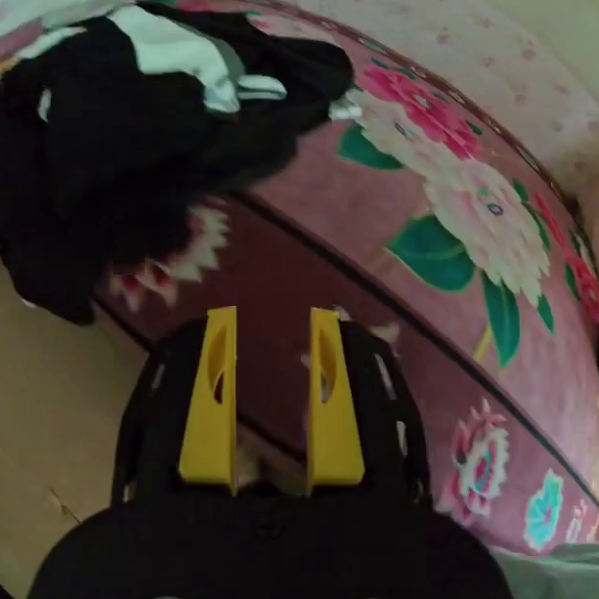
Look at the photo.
The estimated depth of pixel [251, 289] from the camera is 36 cm.
The estimated depth of pixel [355, 136] from the camera is 62 cm.
The distance from pixel [305, 269] to pixel [196, 310] is 16 cm.
In the depth comparison of pixel [416, 182] and pixel [305, 269], the closer one is pixel [305, 269].
The segment joining pixel [329, 290] and pixel [416, 182] has a length of 44 cm.
In this image, the depth of pixel [196, 310] is roughly 33 cm.
